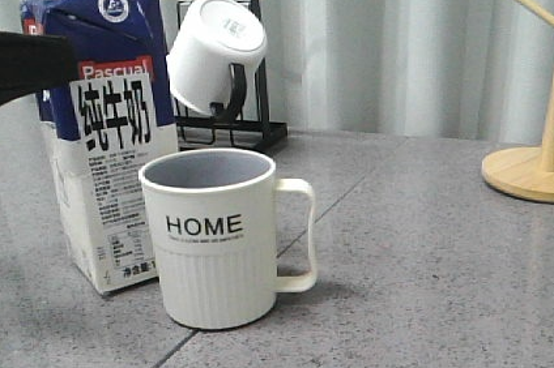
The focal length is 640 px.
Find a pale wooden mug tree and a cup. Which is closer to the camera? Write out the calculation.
Pale wooden mug tree: at (549, 172), depth ≈ 61.3 cm
Cup: at (209, 196), depth ≈ 35.9 cm
Comparison: 35.9 < 61.3
Closer to the camera: cup
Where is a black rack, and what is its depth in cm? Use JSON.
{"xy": [200, 131], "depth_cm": 81.6}
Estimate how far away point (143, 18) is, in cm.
39.1
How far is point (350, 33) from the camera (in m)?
0.780
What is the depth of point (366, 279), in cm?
46.2
